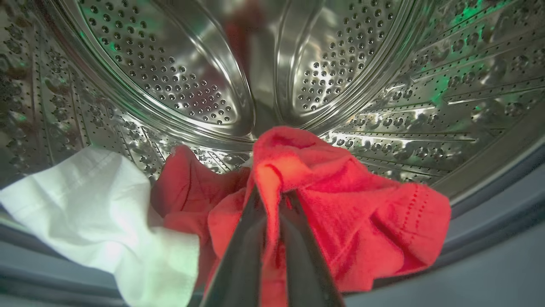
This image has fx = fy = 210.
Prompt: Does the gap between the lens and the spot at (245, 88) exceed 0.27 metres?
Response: Yes.

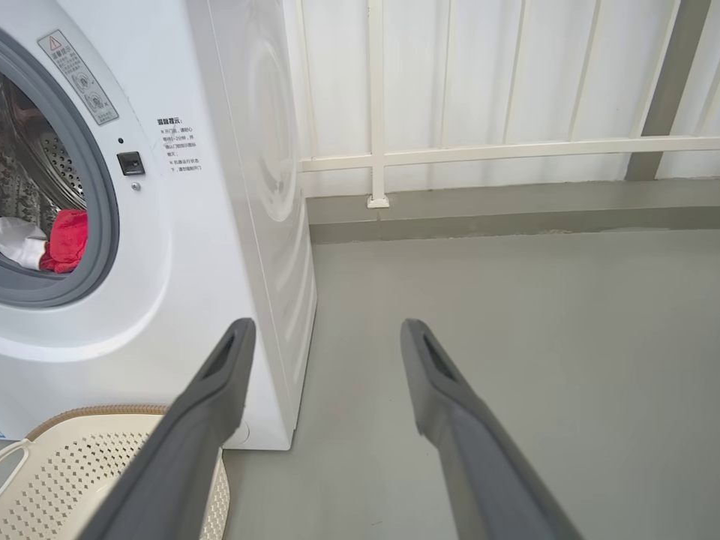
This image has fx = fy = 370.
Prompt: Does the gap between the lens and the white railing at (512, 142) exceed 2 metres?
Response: No.

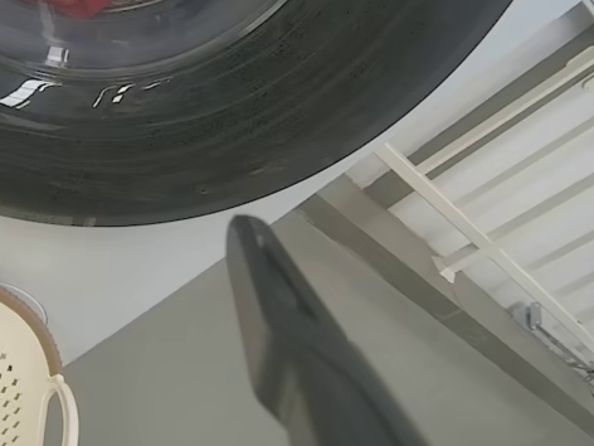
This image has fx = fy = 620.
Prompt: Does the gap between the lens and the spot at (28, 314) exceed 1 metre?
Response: No.

